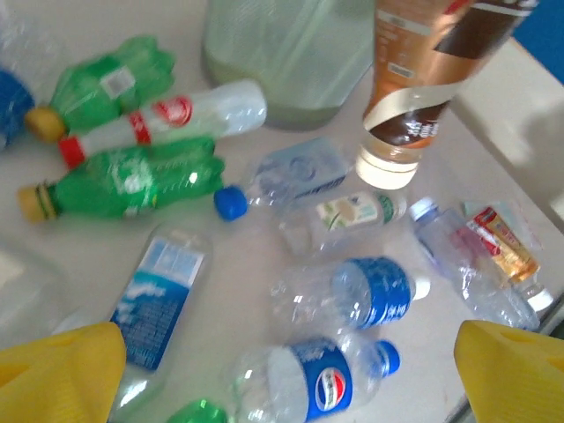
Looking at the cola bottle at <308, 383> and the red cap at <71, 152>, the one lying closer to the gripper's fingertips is the cola bottle.
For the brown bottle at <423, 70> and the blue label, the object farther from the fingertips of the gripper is the blue label.
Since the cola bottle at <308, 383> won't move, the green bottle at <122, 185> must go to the right in the image to meet it.
